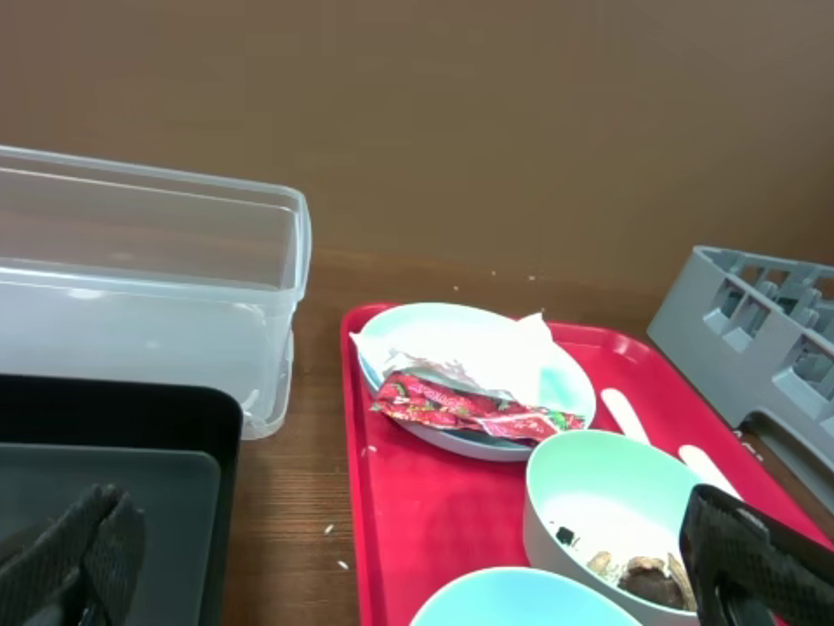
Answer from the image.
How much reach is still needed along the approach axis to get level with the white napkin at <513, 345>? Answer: ~354 mm
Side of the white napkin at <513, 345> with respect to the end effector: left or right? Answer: Right
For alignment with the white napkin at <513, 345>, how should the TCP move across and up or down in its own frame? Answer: Right: 86 mm, down: 165 mm
